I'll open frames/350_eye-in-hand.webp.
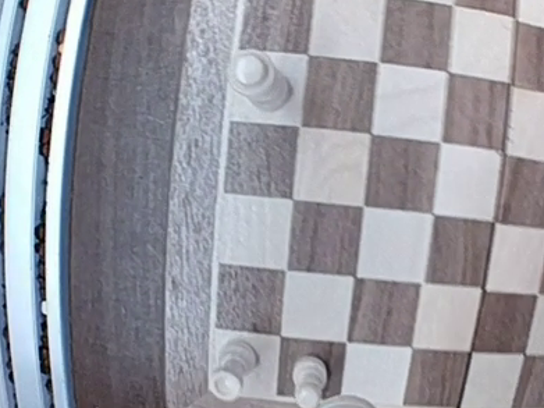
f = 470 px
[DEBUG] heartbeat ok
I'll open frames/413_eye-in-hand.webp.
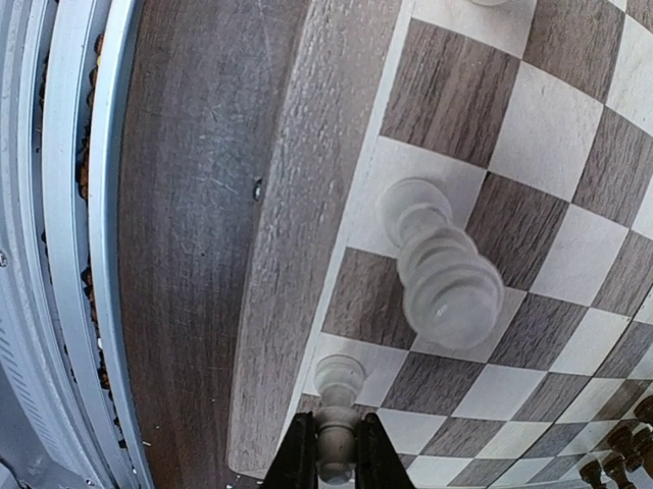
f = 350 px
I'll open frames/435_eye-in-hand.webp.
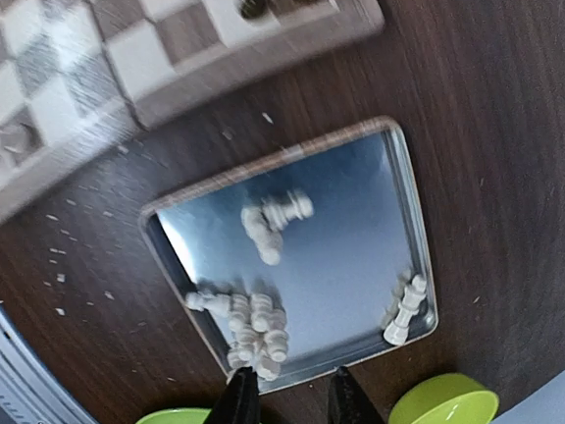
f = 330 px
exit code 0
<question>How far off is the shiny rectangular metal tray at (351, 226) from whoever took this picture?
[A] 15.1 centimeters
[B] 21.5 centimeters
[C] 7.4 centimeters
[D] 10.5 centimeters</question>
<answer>[B]</answer>
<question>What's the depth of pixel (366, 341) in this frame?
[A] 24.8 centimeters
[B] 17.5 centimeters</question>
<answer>[A]</answer>
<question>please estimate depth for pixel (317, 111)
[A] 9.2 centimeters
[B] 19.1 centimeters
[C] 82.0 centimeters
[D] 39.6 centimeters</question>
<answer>[B]</answer>
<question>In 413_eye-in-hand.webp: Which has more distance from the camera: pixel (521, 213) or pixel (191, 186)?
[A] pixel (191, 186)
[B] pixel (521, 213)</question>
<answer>[A]</answer>
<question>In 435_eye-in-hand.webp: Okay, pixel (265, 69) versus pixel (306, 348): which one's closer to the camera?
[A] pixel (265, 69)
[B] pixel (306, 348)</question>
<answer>[A]</answer>
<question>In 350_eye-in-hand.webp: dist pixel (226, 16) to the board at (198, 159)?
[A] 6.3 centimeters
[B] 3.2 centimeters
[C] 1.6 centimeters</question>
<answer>[A]</answer>
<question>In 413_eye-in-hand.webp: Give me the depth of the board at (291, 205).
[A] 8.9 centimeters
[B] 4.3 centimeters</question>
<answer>[A]</answer>
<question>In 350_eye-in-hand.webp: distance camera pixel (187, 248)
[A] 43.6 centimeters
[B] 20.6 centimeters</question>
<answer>[B]</answer>
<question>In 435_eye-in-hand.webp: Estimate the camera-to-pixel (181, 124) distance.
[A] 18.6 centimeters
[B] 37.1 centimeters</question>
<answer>[A]</answer>
